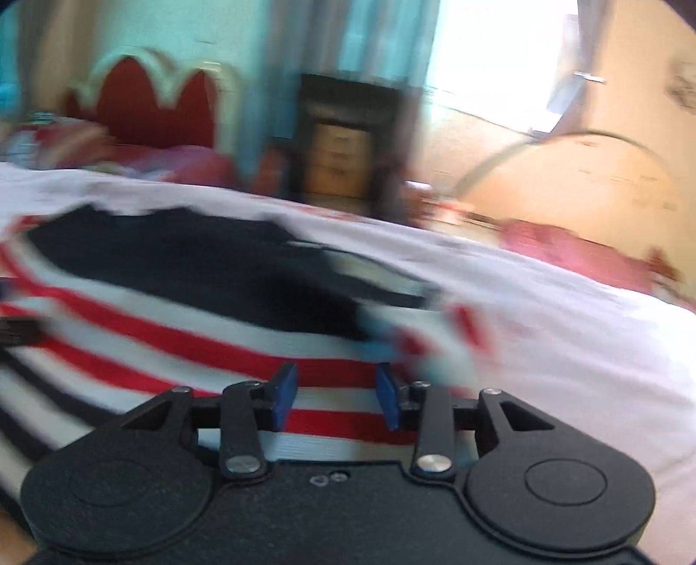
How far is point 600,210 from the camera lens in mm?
1228

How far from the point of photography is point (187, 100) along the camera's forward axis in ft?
4.081

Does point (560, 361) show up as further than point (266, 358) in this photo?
Yes

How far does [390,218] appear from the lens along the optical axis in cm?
117.4

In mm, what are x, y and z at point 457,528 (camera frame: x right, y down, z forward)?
(19, 39, 41)

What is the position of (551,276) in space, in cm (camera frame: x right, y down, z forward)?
(24.4, -2.4, 32.0)

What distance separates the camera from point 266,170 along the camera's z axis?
3.011 ft

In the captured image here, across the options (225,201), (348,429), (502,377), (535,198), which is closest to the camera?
(348,429)

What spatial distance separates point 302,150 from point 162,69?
981mm

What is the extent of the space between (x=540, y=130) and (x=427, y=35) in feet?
2.160

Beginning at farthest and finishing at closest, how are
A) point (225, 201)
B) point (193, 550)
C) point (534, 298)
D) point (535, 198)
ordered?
1. point (535, 198)
2. point (225, 201)
3. point (534, 298)
4. point (193, 550)

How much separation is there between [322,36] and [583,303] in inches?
52.18

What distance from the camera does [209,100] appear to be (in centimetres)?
124.4

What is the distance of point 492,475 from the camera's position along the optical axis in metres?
0.051

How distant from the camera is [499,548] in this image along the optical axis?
0.117 feet

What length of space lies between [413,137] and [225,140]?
884 millimetres

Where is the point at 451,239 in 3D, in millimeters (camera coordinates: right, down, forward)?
(120, -63, 337)

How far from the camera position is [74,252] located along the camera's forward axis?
20.9 cm

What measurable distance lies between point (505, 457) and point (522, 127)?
1.615m

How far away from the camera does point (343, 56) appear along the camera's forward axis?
1074 millimetres

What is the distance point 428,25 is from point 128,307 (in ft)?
4.566

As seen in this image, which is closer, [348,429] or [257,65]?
[348,429]

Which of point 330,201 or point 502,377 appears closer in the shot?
point 502,377
